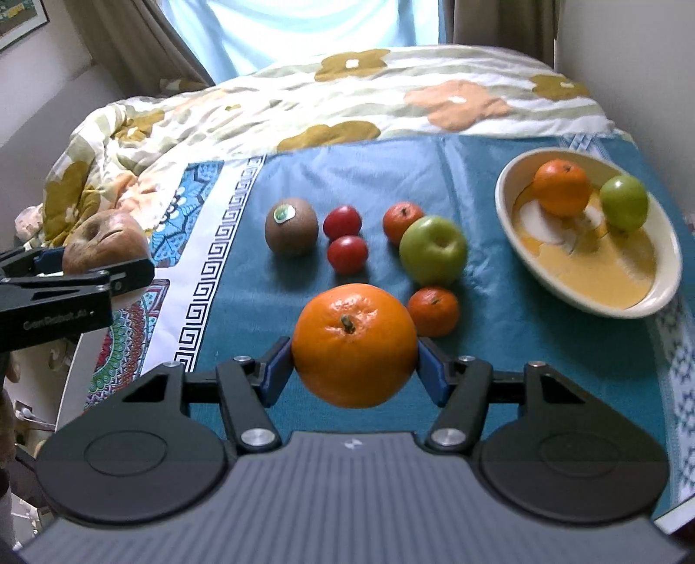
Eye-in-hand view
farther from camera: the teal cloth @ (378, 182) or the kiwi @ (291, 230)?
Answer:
The teal cloth.
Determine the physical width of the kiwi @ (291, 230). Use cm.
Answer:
4.7 centimetres.
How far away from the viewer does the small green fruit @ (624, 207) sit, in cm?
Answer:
21.4 centimetres.
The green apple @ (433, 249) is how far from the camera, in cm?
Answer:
21.8 centimetres.
